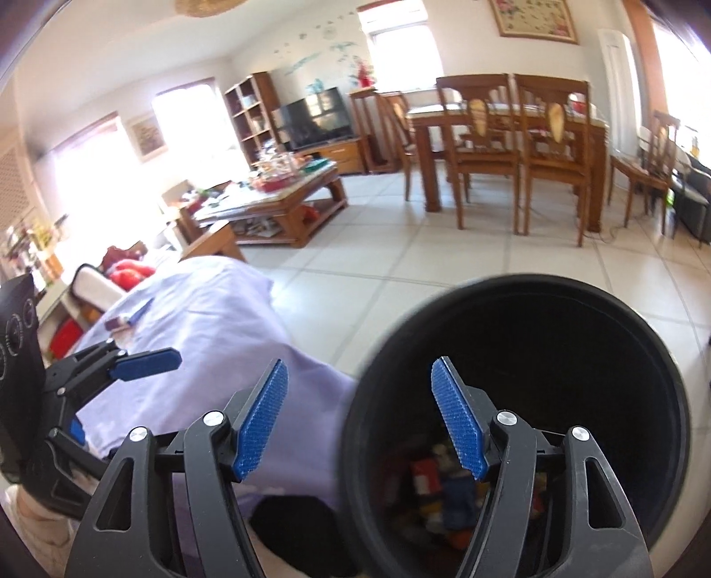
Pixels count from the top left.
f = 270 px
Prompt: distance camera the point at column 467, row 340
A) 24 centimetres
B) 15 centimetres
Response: A) 24 centimetres

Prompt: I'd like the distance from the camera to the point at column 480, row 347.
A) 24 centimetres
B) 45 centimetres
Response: A) 24 centimetres

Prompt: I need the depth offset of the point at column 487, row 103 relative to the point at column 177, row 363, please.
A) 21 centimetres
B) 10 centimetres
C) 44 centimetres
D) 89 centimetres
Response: D) 89 centimetres

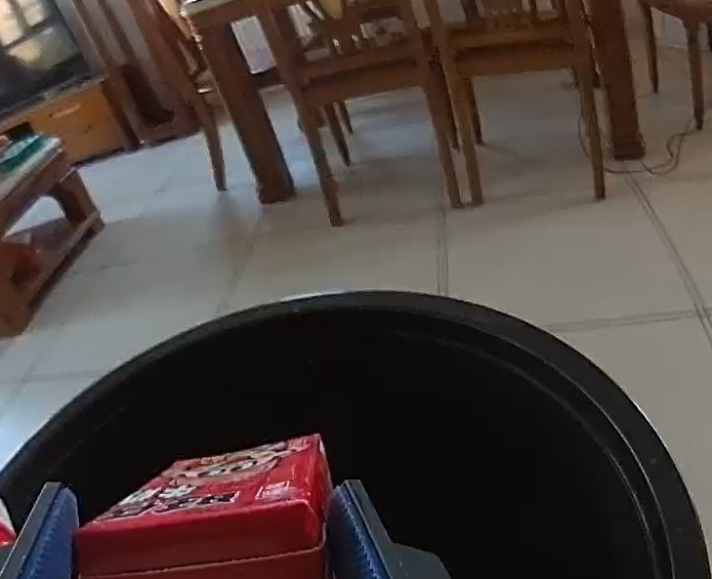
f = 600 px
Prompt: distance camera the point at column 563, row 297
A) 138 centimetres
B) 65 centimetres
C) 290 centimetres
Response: A) 138 centimetres

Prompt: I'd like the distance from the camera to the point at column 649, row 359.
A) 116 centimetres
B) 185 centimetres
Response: A) 116 centimetres

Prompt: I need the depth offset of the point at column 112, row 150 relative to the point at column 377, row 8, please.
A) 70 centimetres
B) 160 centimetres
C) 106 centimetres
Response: B) 160 centimetres

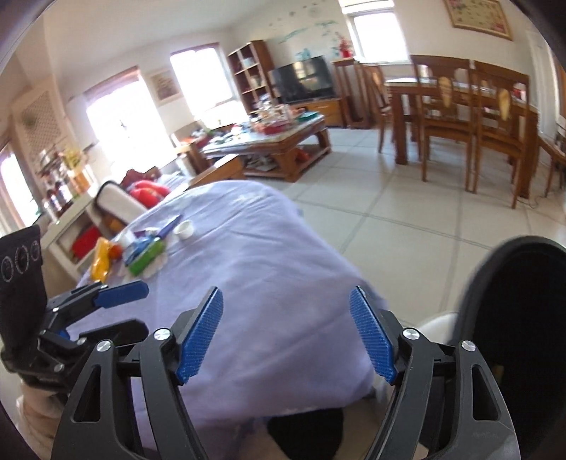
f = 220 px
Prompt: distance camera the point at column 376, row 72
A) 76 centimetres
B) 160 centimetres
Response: B) 160 centimetres

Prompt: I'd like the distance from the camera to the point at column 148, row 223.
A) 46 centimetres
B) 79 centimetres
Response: A) 46 centimetres

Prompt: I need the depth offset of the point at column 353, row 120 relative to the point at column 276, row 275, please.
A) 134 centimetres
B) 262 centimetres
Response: B) 262 centimetres

